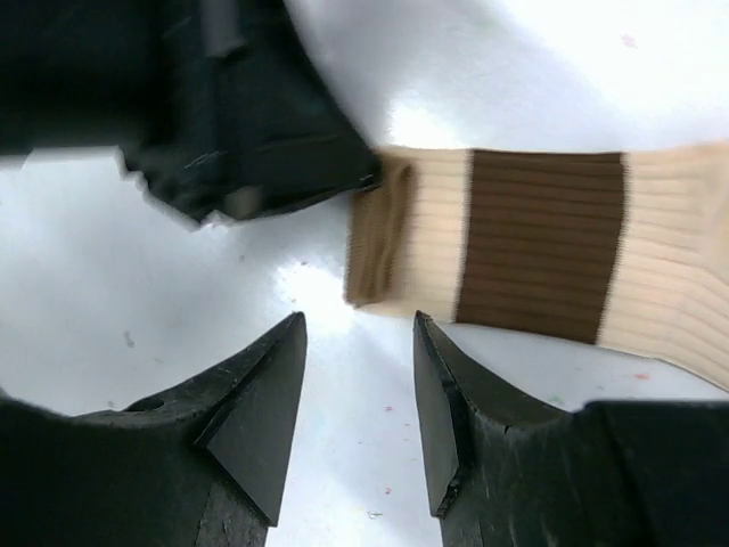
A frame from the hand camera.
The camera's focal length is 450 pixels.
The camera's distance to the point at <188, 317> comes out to 9.5in.
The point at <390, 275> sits 8.4in from the camera.
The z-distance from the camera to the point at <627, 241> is 7.8in.
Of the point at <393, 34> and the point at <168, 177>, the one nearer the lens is the point at <168, 177>.
